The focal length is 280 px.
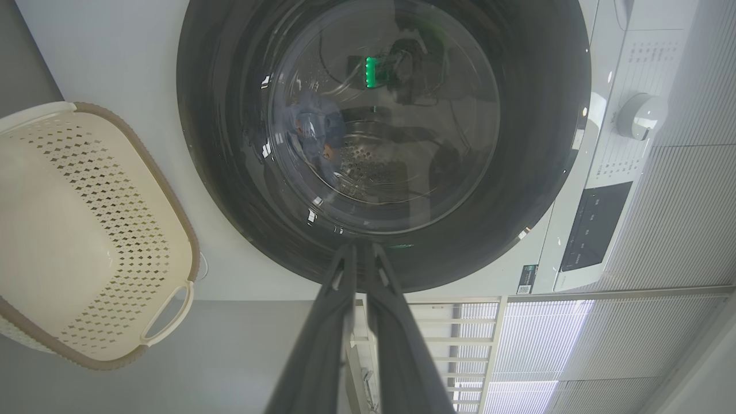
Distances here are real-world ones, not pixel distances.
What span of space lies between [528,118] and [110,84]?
52.6 centimetres

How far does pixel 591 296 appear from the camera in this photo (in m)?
1.480

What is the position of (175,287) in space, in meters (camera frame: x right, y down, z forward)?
(-0.301, 0.104, 0.433)

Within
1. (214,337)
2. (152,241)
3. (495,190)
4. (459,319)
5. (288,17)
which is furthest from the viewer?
(459,319)

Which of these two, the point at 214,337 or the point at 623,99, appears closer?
the point at 623,99

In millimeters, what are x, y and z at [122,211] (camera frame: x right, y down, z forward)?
(-379, -15, 424)

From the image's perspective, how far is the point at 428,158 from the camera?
1.303 ft

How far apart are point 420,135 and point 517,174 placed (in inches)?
5.32

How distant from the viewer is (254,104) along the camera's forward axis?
34.9cm

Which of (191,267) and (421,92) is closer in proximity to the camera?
(421,92)

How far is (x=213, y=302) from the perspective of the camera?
70.9 cm

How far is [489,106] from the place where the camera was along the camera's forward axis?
0.350m

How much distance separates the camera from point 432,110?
368 mm

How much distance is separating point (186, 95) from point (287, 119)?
0.121m

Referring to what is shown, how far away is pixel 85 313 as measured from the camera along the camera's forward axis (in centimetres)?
39.4

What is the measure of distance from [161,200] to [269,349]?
74.2 cm

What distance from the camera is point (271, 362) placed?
0.984m

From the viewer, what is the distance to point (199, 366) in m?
0.645

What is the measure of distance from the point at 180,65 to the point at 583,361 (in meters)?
2.404

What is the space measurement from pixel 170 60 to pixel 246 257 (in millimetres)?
303

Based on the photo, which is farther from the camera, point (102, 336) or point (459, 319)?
point (459, 319)

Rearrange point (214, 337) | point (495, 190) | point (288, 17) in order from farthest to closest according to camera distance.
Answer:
point (214, 337) → point (495, 190) → point (288, 17)

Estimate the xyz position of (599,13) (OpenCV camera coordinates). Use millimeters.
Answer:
(248, -223, 284)
